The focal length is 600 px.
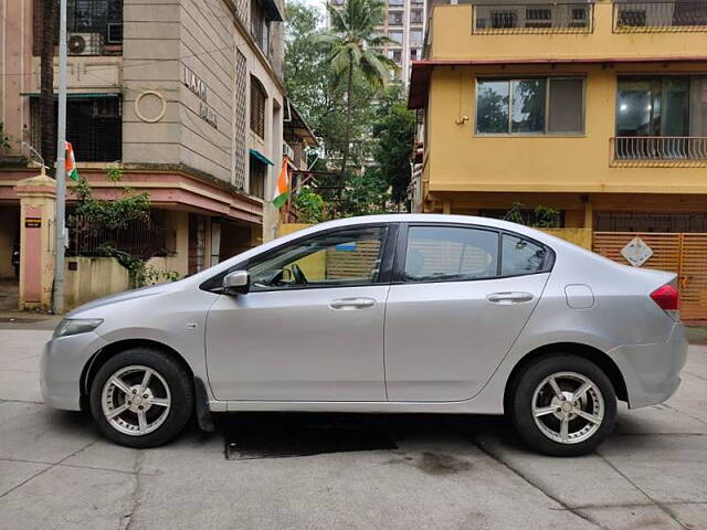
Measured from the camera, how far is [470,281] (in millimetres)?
4266

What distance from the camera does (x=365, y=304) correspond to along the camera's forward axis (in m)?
4.18

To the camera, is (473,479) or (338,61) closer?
(473,479)

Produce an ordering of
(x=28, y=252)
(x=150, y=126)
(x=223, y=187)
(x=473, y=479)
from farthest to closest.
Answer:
(x=223, y=187) → (x=150, y=126) → (x=28, y=252) → (x=473, y=479)

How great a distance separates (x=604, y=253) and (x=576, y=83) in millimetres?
4343

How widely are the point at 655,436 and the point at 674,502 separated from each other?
1.39m

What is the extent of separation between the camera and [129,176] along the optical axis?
602 inches

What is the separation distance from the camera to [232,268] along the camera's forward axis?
4.34 m

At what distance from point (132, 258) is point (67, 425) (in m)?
10.0

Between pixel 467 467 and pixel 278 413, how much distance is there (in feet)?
5.95

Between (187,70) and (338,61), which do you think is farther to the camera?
(338,61)

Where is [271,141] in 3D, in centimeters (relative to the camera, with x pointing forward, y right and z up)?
(2772, -381, 570)

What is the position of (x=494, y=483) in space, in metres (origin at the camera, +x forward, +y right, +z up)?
(3.79, 0.89, -1.38)

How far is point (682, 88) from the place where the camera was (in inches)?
565

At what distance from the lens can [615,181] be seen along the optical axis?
14.4 m

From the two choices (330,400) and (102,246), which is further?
(102,246)

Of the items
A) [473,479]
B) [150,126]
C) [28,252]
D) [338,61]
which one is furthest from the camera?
[338,61]

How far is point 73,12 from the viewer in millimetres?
15938

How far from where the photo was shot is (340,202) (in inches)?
1041

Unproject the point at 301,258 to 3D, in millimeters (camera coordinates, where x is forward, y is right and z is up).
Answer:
(4465, -391, 45)

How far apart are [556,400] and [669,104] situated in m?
12.8

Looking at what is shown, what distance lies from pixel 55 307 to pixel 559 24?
44.0 feet

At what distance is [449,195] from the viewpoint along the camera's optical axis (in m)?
15.1
